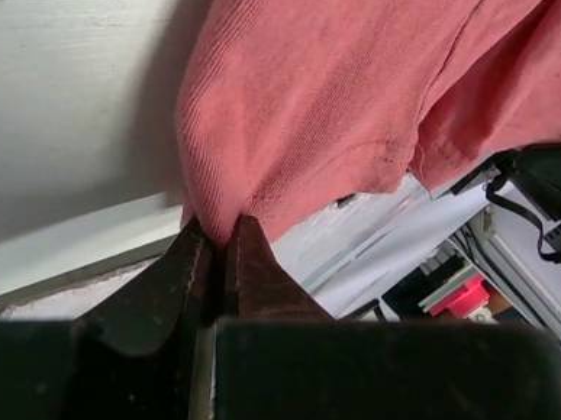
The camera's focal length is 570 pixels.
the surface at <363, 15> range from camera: 13.1cm
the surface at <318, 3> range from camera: 11.3cm
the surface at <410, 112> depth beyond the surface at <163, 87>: 9.1cm
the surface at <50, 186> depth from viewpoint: 11.4cm
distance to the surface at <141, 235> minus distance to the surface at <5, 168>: 6.3cm
